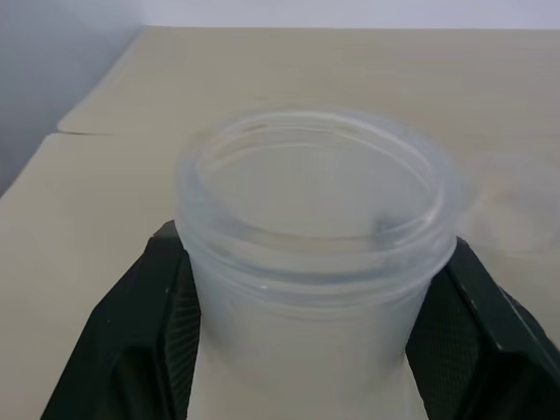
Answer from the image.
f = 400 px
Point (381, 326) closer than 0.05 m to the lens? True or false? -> False
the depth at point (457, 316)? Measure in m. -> 0.065 m
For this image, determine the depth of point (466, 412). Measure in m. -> 0.064 m
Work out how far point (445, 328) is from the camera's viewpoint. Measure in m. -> 0.067 m
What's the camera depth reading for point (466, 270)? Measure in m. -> 0.069 m
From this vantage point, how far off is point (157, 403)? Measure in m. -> 0.061 m
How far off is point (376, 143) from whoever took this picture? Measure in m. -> 0.081 m
